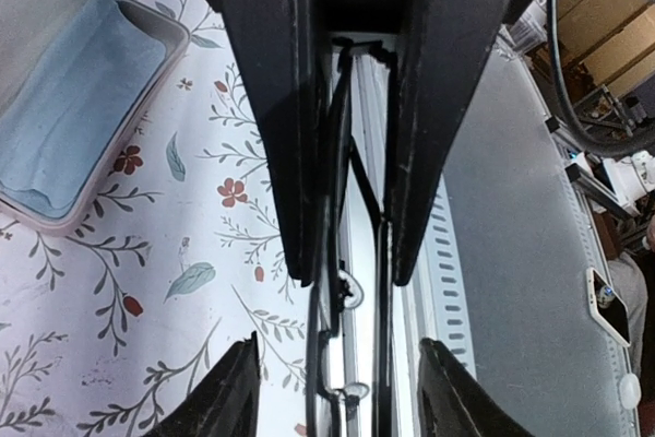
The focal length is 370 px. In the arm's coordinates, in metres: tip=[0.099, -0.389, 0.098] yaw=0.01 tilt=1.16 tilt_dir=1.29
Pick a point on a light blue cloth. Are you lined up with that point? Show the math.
Light blue cloth: pixel (50, 139)
Spot straight below the gripper: (232, 372)
Error right in the image ≈ -0.117 m
Error up in the image ≈ 0.087 m
Image right, in the arm's axes = (cos(yaw), sin(yaw)) = (cos(0.01), sin(0.01)) = (1.000, 0.010)
Image up, in the arm's axes = (-sin(yaw), cos(yaw)) = (-0.010, 1.000)
Move = error right × image right + error up × image up = -0.117 × (1.000, 0.010) + 0.087 × (-0.010, 1.000) = (-0.118, 0.086) m
Goal = tip + move = (0.099, -0.389) + (-0.118, 0.086) = (-0.019, -0.303) m
Distance to move = √((-0.118)² + 0.086²) = 0.146 m
Lined up (within 0.02 m)? 0.146 ≥ 0.02, so no
